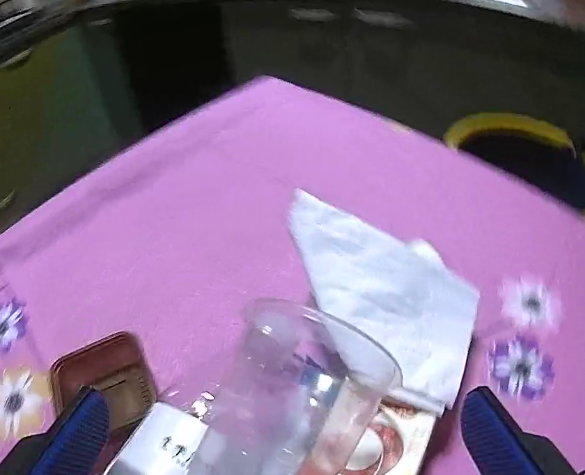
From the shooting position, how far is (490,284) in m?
0.290

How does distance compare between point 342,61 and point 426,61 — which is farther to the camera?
point 342,61

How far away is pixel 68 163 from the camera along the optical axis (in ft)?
5.701

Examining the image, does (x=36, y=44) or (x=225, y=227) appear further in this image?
(x=36, y=44)

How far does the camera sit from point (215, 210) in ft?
1.267

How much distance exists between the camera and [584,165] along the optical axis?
1.603 feet

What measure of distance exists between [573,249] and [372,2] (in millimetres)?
721

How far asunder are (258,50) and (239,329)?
98.8 cm

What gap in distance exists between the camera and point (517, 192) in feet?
1.191

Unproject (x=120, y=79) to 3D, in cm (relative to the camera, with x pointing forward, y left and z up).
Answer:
(158.0, 69.6, 66.3)

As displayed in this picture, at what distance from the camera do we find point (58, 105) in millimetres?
1588

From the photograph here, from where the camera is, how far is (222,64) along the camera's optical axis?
120.2 centimetres

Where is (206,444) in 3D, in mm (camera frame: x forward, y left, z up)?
(178, 40, -95)

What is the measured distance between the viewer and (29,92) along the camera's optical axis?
145.3 cm

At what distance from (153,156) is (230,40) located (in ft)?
2.704

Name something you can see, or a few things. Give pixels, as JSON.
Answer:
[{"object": "clear cup", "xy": [295, 409]}]

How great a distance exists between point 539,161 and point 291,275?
1.498 ft

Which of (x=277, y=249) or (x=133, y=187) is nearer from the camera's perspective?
(x=277, y=249)
